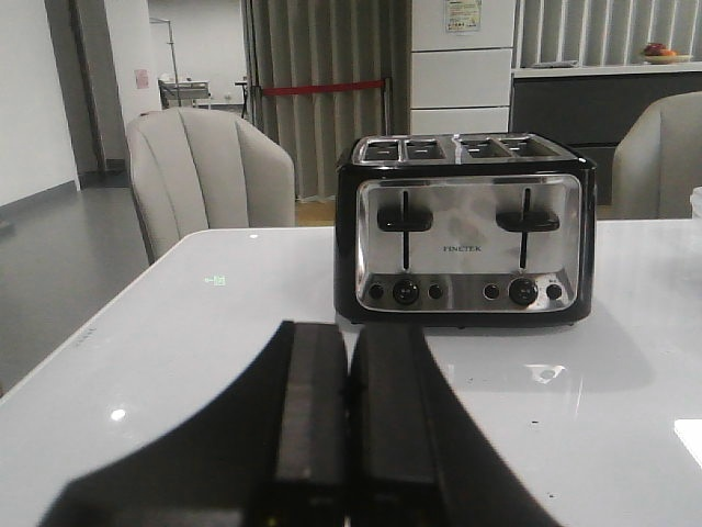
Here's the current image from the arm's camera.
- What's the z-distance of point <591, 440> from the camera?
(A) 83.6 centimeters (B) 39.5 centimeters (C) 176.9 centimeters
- B
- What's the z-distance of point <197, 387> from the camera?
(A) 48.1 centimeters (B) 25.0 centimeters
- A
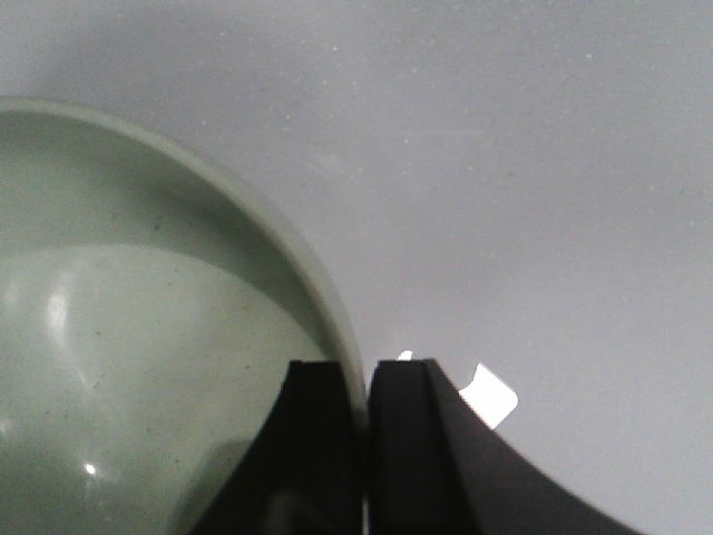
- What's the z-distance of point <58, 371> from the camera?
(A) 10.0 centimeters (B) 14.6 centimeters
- B
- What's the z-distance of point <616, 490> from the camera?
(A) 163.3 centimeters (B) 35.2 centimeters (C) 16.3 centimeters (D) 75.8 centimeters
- C
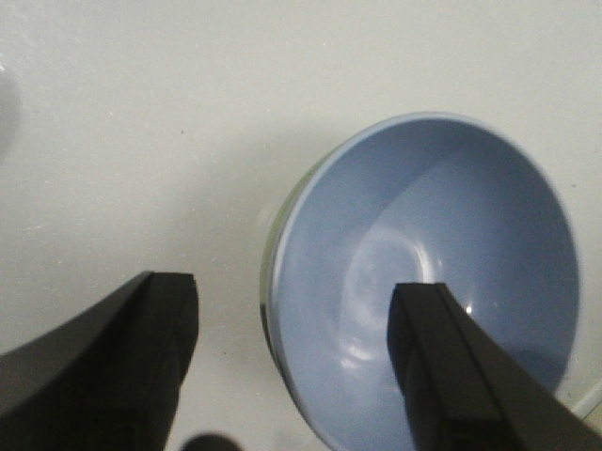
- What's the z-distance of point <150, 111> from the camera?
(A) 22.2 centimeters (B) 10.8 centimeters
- A
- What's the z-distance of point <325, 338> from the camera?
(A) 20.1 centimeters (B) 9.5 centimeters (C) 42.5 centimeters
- A
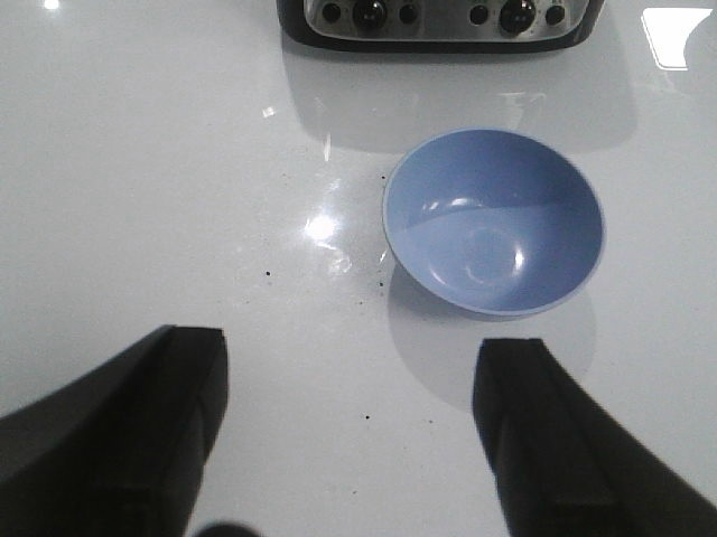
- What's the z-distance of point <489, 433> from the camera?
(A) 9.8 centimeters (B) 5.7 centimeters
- A
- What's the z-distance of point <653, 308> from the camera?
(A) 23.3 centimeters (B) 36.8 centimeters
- B
